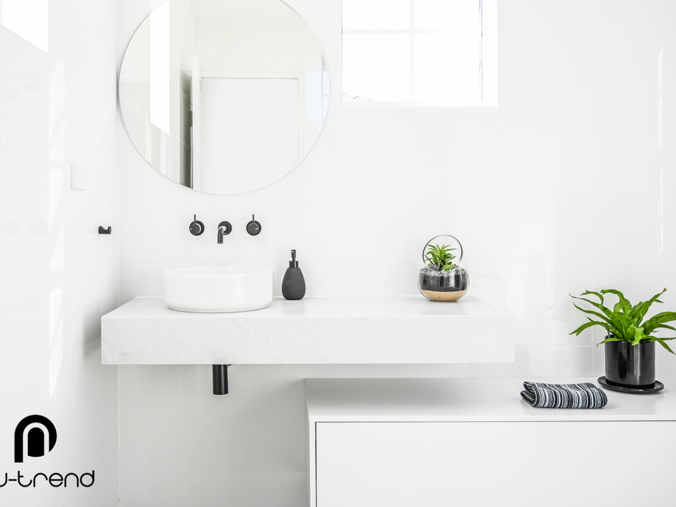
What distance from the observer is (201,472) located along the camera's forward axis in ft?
6.59

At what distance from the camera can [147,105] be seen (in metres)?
1.97

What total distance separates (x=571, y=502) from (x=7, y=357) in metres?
1.65

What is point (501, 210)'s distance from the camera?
6.59ft

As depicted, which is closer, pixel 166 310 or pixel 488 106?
pixel 166 310

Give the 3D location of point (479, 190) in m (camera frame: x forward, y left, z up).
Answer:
(2.01, -0.57, 0.25)

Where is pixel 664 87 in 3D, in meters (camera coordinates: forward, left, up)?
(2.01, -1.31, 0.67)

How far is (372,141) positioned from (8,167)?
1254 mm

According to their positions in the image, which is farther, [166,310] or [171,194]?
[171,194]

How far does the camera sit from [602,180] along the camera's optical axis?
2.01 m

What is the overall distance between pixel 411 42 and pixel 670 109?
3.57ft

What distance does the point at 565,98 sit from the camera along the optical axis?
2.00 meters

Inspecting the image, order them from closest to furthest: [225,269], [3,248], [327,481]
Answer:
[3,248] → [327,481] → [225,269]

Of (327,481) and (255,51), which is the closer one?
(327,481)

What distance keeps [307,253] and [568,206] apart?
3.52 ft

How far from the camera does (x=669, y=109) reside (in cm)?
201

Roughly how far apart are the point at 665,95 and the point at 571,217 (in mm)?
617

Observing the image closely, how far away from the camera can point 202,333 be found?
5.09ft

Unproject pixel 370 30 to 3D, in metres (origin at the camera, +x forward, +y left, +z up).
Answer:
(2.15, -0.14, 0.96)

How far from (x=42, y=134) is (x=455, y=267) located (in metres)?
1.37

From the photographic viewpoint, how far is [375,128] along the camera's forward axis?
200cm

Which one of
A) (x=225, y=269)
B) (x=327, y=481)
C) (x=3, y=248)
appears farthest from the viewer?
(x=225, y=269)

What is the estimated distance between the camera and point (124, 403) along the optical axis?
6.56ft
